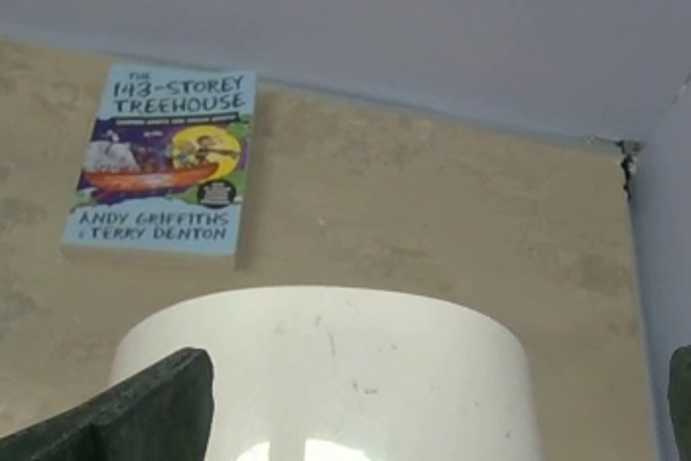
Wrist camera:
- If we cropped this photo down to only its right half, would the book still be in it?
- No
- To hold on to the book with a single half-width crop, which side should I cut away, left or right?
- Right
